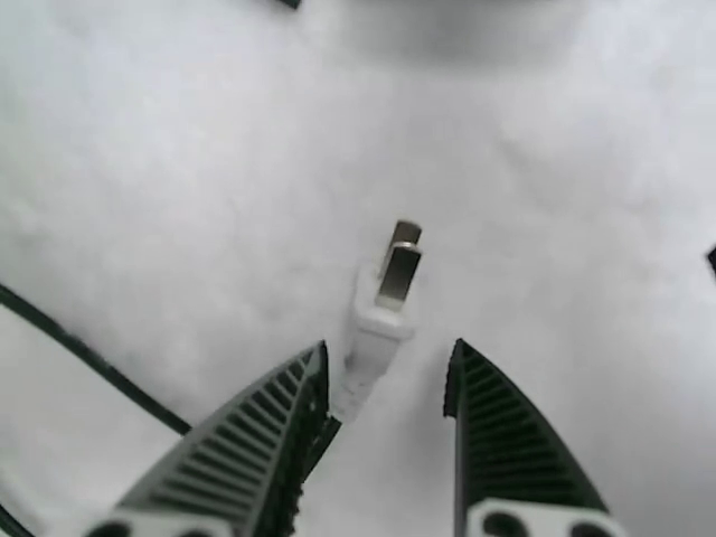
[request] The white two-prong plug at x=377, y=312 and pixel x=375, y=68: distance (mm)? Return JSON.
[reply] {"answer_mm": 56}
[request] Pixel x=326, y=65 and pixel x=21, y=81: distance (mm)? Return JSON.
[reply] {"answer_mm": 69}
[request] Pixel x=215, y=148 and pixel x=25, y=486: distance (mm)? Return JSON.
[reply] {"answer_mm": 133}
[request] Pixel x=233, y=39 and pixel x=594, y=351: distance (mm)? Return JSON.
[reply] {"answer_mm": 125}
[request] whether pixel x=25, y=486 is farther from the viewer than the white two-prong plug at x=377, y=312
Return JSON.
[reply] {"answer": true}
